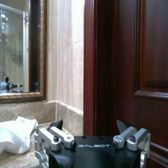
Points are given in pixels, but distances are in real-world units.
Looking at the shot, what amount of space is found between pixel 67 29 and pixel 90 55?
336 millimetres

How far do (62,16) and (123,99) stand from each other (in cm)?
62.6

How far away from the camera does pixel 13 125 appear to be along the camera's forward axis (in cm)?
49.6

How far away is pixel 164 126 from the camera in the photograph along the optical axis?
1.196 feet

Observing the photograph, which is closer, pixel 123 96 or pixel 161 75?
pixel 161 75

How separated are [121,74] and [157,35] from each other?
173 millimetres

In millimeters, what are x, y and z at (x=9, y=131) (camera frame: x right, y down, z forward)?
(-303, 143, 454)

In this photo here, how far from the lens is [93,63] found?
49.9 cm

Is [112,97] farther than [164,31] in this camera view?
Yes

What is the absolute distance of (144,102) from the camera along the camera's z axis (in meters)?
0.421

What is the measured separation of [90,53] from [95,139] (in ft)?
1.348

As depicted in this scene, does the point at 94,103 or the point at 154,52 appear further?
the point at 94,103

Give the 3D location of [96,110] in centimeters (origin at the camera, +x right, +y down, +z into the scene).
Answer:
(5.7, 8.9, 50.5)

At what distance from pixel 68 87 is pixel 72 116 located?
15.5cm

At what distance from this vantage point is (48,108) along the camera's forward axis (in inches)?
32.58

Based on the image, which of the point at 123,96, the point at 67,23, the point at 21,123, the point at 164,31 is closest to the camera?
the point at 164,31

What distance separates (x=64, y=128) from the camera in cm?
72.3

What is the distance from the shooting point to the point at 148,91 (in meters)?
0.412

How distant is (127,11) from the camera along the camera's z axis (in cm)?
48.5

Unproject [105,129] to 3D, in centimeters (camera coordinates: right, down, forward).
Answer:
(10.3, 16.0, 53.4)

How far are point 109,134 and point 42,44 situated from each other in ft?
1.999

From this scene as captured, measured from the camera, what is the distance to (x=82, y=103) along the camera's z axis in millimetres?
590

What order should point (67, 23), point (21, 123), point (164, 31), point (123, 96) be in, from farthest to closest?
point (67, 23), point (21, 123), point (123, 96), point (164, 31)
